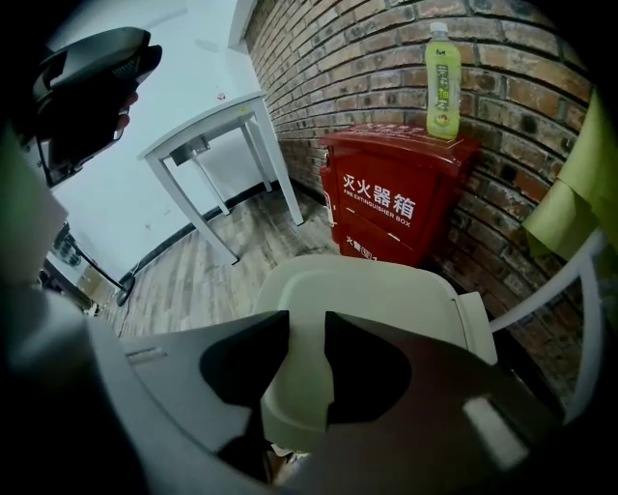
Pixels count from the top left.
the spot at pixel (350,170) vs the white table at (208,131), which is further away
the white table at (208,131)
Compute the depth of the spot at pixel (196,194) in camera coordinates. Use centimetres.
116.4cm
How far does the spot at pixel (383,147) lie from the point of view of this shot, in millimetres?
219mm
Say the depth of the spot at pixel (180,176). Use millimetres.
994mm
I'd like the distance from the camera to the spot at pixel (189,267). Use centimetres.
93.4cm
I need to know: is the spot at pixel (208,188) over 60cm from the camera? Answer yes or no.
yes
